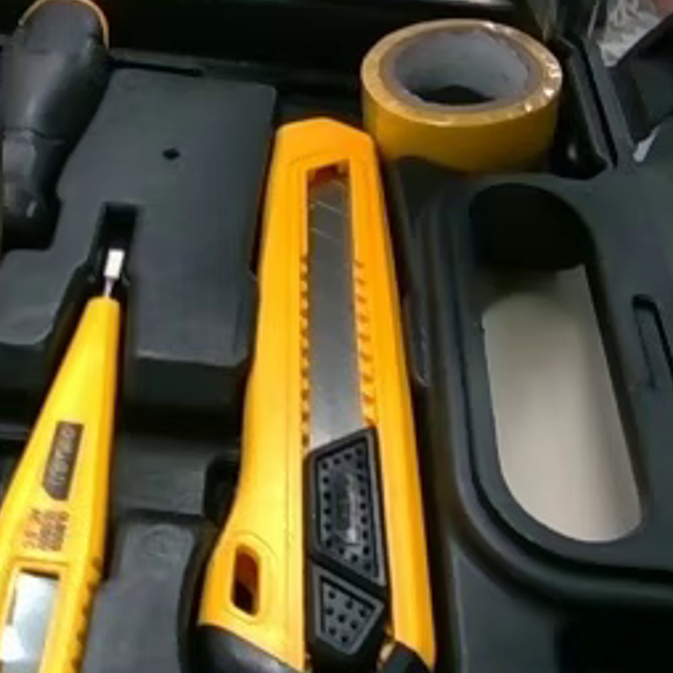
How wide does the yellow tape roll @ (462,96) measure? Answer in m. Leave out the unit.

0.044

Depth reading at the yellow tape roll @ (462,96)? Answer in m. Leave out the unit.

0.250

